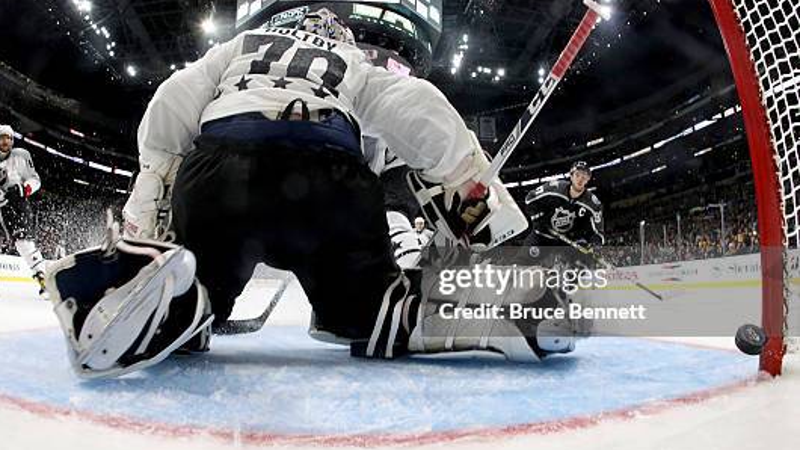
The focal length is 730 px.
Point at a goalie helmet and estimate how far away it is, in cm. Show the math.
Pixel: (326, 26)
Endpoints: (304, 17), (353, 36)
Size in pixels = sqrt((353 - 304)^2 + (36 - 17)^2) = 53 px
Real size: about 18.6 cm
Distance from the camera = focal length * real size / size in pixels = 730 * 18.6 / 53 = 256.2 cm
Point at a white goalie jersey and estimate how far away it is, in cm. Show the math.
Pixel: (275, 88)
Endpoints: (142, 121), (444, 100)
Size in pixels = sqrt((444 - 142)^2 + (121 - 100)^2) = 303 px
Real size: about 90.7 cm
Distance from the camera = focal length * real size / size in pixels = 730 * 90.7 / 303 = 218.5 cm
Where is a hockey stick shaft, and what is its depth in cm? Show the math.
Pixel: (548, 86)
Endpoints: (485, 183), (600, 5)
Size in pixels = sqrt((600 - 485)^2 + (183 - 5)^2) = 212 px
Real size: about 65.6 cm
Distance from the camera = focal length * real size / size in pixels = 730 * 65.6 / 212 = 225.9 cm
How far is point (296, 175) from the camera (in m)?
2.021
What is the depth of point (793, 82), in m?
2.037
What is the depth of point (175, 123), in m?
2.215
